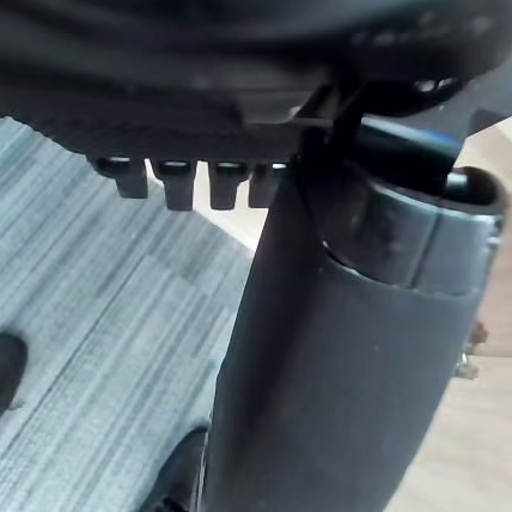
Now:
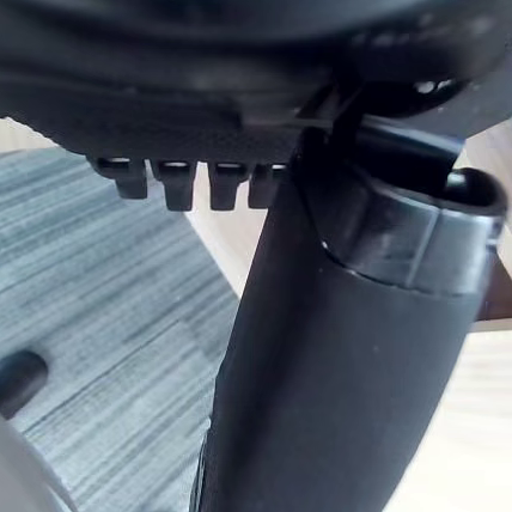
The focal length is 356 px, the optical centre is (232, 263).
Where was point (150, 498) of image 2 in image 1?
[181, 417]
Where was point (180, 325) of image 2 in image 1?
[147, 260]
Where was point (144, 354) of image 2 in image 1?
[121, 299]
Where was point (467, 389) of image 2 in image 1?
hidden
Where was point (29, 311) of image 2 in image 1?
out of view
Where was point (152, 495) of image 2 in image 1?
[182, 415]
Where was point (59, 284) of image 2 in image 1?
[4, 265]
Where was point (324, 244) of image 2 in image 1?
on the gripper
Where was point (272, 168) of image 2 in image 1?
on the gripper
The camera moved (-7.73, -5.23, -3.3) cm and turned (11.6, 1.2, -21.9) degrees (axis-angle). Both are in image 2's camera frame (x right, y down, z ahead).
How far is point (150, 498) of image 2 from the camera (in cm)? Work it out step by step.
In image 1: (181, 417)
Lens distortion: small
Corrected for the turn = (181, 417) rotated by (-11.6, -1.2, 21.9) degrees = (93, 474)
Disparity in x = 93 − 150 = -57 px
Pixels from centre = 93 − 232 = -139 px
Depth = (focal length × move right − pixels from centre × move ahead) ÷ disparity = (356 × (-7.73) − (-139) × (-3.3)) ÷ (-57) = (-2751.88 − 458.7) ÷ (-57) = -3210.58 ÷ (-57) = 56.3 cm
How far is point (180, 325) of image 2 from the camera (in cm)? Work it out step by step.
In image 1: (147, 260)
Lens distortion: small
Corrected for the turn = (147, 260) rotated by (-11.6, -1.2, 21.9) degrees = (132, 298)
Disparity in x = 132 − 180 = -48 px
Pixels from centre = 132 − 232 = -100 px
Depth = (focal length × move right − pixels from centre × move ahead) ÷ disparity = (356 × (-7.73) − (-100) × (-3.3)) ÷ (-48) = (-2751.88 − 330) ÷ (-48) = -3081.88 ÷ (-48) = 64.2 cm
